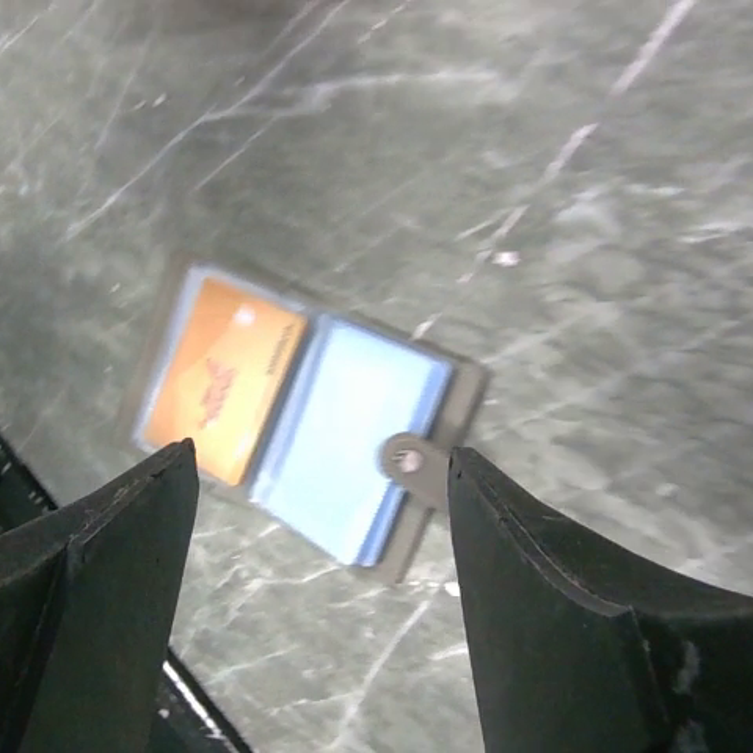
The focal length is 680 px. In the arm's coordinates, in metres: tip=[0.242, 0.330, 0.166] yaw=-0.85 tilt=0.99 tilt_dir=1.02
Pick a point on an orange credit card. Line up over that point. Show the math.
Orange credit card: pixel (228, 367)
Where the gripper would land: (483, 436)
Offset right in the image: about -0.115 m
Offset up in the image: about 0.032 m
Image right, in the arm's axes = (cos(yaw), sin(yaw)) = (cos(-0.85), sin(-0.85)) = (0.660, -0.751)
Image up, in the arm's axes = (-sin(yaw), cos(yaw)) = (0.751, 0.660)
Move = offset right * image right + offset up * image up = -0.115 * (0.660, -0.751) + 0.032 * (0.751, 0.660) = (-0.052, 0.107) m
Target = tip + move = (0.242, 0.330) + (-0.052, 0.107) = (0.190, 0.437) m
Length of the move = sqrt((-0.052)^2 + 0.107^2) = 0.119 m
Lined up before the move (within 0.02 m)? 0.119 >= 0.02, so no
